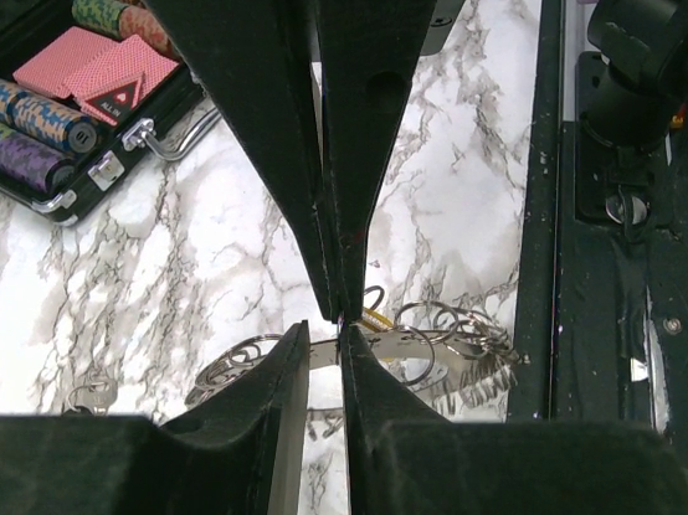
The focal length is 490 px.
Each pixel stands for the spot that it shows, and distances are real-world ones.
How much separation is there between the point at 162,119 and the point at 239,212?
0.12 metres

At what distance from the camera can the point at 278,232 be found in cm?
40.4

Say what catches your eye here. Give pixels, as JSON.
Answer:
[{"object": "yellowish tag", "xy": [376, 322]}]

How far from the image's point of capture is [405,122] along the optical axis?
457mm

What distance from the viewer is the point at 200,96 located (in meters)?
0.48

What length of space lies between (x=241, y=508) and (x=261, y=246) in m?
0.35

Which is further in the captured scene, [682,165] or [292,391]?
[682,165]

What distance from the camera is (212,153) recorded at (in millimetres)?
458

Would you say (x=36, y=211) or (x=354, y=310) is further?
(x=36, y=211)

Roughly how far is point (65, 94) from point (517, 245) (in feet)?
1.46

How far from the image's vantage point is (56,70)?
1.644 ft

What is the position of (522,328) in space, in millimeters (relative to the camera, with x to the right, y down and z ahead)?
(128, 51, 346)

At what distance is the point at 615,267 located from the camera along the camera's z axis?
0.36 m

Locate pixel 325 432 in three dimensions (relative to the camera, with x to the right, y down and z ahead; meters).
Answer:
(-0.012, 0.116, 0.317)

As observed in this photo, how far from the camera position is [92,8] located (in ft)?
1.71

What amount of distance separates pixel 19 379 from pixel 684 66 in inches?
20.16

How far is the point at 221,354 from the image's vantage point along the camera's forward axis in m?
0.35

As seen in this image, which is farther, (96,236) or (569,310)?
(96,236)
